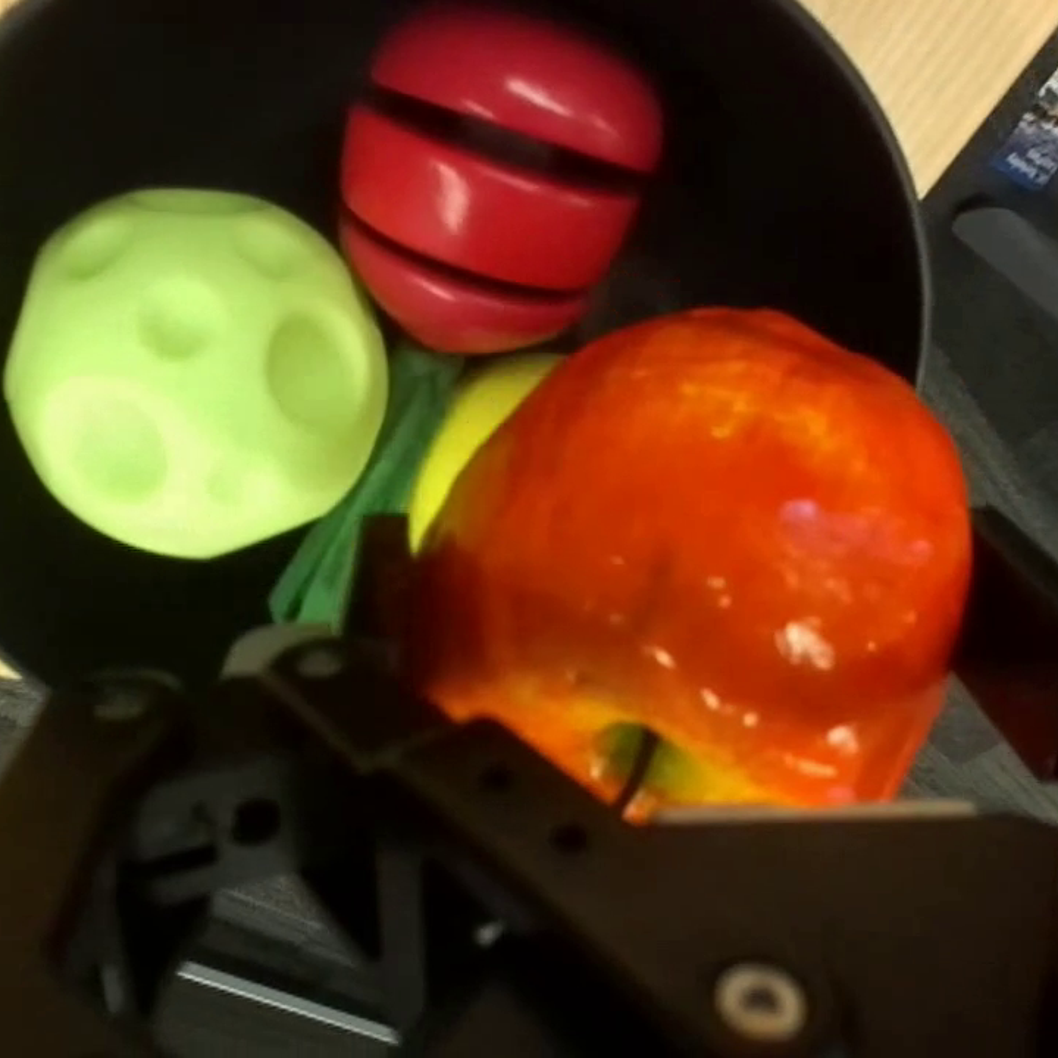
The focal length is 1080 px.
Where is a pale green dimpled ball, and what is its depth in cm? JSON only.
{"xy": [199, 347], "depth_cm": 19.3}
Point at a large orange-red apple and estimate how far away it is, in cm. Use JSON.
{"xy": [688, 575], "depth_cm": 12.7}
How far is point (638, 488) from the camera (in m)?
0.131
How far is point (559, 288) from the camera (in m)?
0.211
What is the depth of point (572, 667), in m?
0.132
